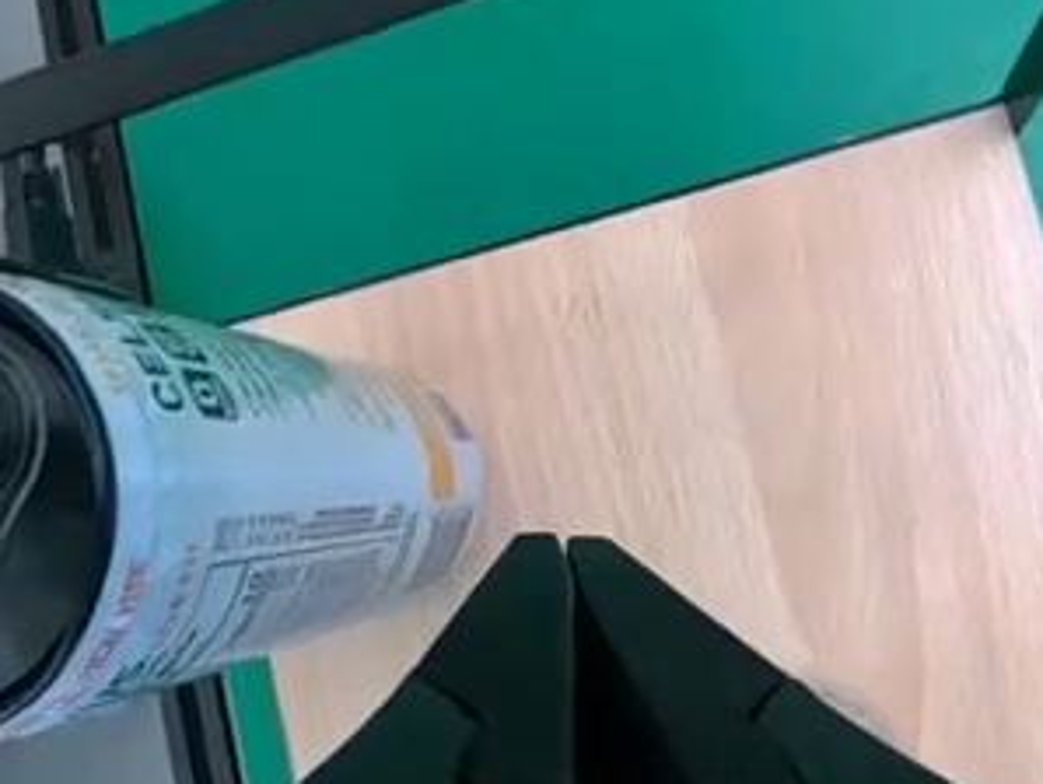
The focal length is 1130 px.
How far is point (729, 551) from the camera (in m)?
0.253
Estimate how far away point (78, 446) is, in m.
0.122
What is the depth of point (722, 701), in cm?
7.1
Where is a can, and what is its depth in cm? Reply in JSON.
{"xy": [75, 491], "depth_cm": 12.1}
